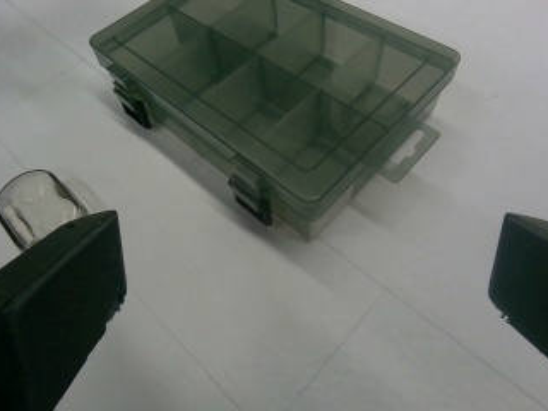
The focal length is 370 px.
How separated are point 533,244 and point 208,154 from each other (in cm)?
18.1

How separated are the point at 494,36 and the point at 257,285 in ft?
0.847

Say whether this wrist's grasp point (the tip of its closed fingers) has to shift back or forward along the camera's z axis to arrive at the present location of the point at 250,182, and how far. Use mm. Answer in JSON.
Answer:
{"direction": "forward", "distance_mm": 76}

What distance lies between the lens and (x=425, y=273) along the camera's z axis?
0.652 ft

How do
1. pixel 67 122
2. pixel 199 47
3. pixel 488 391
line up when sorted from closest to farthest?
1. pixel 488 391
2. pixel 199 47
3. pixel 67 122

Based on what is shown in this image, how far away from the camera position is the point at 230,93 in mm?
232

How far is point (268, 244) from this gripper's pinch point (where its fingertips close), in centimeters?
10.5

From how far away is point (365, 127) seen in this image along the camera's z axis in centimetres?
19.0

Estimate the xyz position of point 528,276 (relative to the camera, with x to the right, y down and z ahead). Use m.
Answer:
(0.056, 0.016, 0.081)

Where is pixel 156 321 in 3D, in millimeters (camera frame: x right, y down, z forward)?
(-63, 62, 199)

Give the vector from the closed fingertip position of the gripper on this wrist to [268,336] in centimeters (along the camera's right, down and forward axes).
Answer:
(-1.1, 6.1, 7.8)

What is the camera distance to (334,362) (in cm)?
18.1

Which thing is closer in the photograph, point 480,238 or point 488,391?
point 488,391

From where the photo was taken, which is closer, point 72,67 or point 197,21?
point 197,21

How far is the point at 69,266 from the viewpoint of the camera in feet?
0.223

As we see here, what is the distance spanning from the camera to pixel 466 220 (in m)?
0.211

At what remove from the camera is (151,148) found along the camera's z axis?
25.9 cm

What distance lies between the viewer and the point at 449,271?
0.198m

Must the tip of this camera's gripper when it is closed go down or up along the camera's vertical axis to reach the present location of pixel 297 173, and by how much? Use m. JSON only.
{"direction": "up", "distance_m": 0.021}

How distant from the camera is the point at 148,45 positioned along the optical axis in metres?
0.275

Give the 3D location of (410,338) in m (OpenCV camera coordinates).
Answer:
(0.067, 0.066, 0.184)

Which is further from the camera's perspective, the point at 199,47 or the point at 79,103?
the point at 79,103

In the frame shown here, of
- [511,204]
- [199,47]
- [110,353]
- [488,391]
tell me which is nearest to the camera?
[488,391]

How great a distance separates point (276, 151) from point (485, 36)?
21.3 cm

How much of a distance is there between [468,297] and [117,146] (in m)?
0.240

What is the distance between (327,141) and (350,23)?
0.270 ft

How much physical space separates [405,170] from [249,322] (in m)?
0.113
